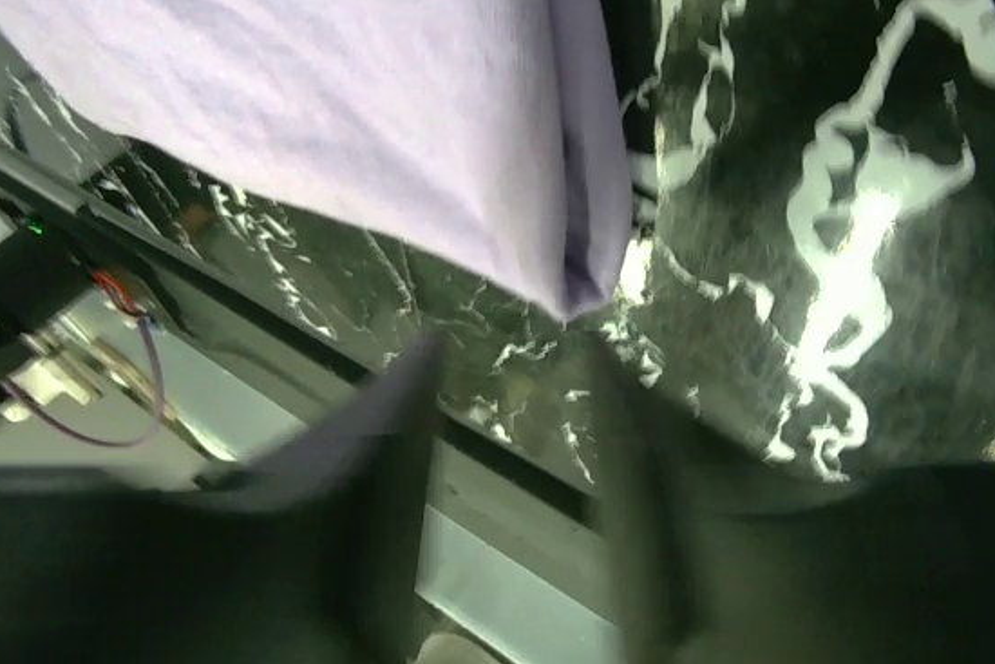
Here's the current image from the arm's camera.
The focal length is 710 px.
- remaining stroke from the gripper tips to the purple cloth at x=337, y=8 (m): 0.054
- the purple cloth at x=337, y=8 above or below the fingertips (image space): above
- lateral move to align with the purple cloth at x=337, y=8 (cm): 3.6 left
